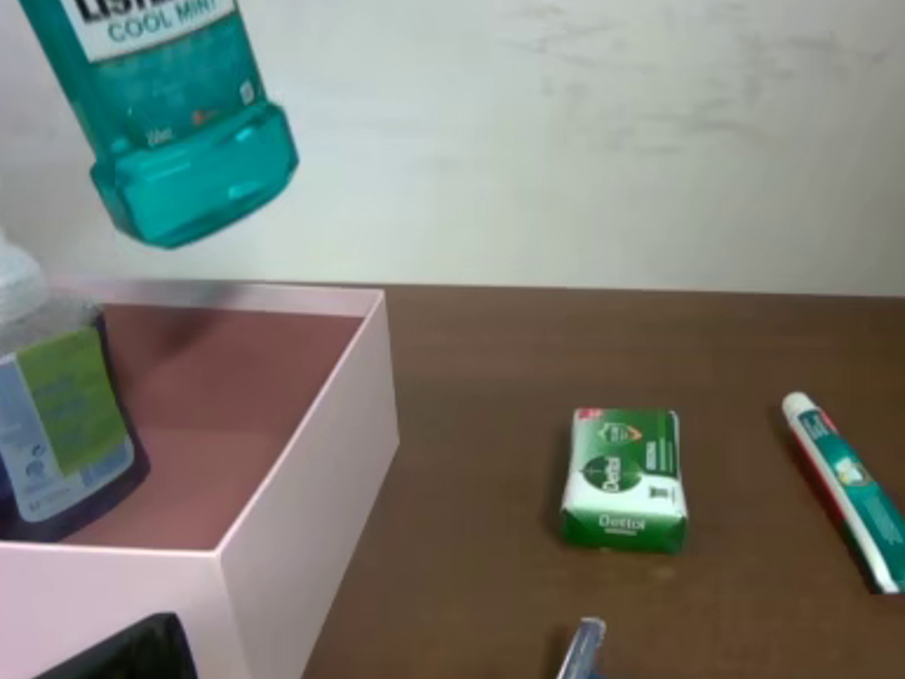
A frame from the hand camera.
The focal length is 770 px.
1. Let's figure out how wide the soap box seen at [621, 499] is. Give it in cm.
5.3 cm
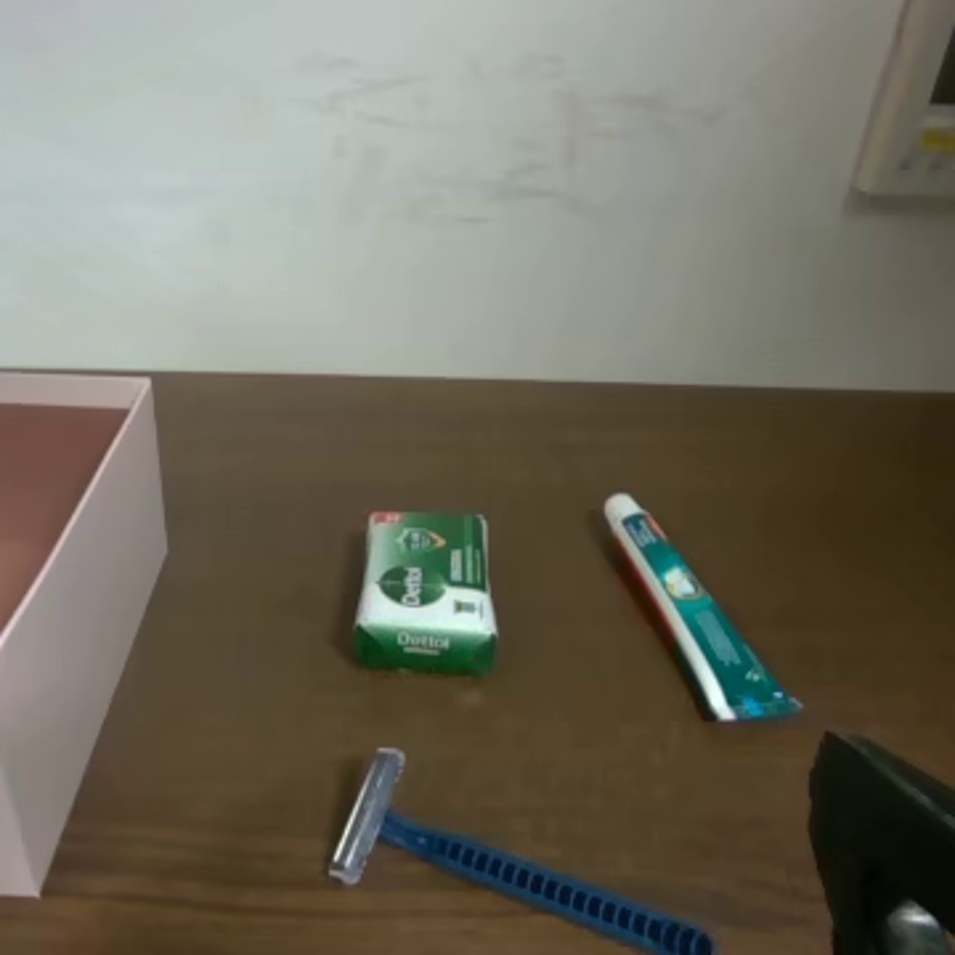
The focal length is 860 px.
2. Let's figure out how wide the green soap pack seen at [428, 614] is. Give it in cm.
5.3 cm
